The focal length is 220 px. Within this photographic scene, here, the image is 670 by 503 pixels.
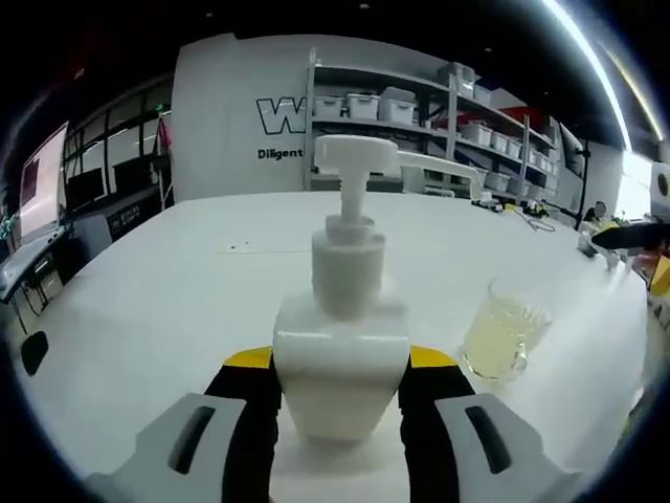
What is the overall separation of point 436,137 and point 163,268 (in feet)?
8.828

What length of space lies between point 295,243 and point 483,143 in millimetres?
2746

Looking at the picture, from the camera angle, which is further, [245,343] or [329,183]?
[329,183]

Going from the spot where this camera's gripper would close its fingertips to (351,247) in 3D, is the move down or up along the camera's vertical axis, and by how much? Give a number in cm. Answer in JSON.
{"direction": "up", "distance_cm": 5.2}

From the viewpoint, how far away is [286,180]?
2.458 meters

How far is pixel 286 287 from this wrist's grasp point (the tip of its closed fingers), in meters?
0.210

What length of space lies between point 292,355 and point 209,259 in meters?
0.381

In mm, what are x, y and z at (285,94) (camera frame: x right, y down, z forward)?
(-617, -1754, 1962)

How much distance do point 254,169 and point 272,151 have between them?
293mm

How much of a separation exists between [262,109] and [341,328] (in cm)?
266.2

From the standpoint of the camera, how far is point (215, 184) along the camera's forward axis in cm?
224.7

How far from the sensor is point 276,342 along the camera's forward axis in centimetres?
8.6

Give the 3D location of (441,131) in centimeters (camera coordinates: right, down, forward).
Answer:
(115.4, -138.4, 208.1)

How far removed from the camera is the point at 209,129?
1937mm

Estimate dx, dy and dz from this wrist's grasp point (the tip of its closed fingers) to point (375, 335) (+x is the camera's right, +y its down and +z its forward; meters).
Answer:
(0.017, -0.015, -0.035)

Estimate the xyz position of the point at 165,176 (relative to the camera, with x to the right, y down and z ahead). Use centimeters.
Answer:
(-201.1, -87.1, 185.0)

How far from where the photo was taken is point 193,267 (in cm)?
34.9

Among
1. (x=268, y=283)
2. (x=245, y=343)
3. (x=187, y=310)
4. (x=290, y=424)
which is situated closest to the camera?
(x=290, y=424)

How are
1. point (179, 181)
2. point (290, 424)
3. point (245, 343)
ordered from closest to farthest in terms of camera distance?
point (290, 424), point (245, 343), point (179, 181)

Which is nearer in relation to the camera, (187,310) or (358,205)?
(358,205)

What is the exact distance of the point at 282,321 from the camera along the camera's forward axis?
9.1 cm

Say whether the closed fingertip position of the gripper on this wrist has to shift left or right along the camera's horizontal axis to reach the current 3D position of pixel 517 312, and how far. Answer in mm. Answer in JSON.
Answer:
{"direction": "right", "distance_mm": 183}

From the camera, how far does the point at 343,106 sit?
6.051 ft

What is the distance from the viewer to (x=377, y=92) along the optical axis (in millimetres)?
1963

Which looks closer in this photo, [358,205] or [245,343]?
[358,205]

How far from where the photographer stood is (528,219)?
84.4cm

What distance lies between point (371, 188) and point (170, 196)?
2.339 meters
